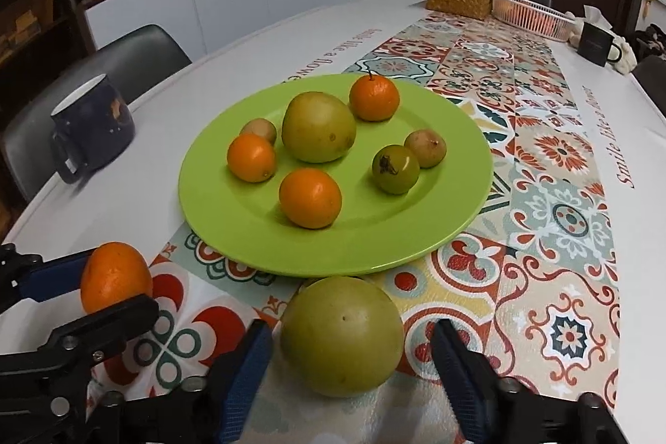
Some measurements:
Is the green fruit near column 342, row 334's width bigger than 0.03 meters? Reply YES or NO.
YES.
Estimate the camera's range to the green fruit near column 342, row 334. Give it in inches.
Roughly 4 inches.
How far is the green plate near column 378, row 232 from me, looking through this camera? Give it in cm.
Roughly 16 centimeters.
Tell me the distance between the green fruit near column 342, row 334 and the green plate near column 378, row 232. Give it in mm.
Roughly 71 millimeters.
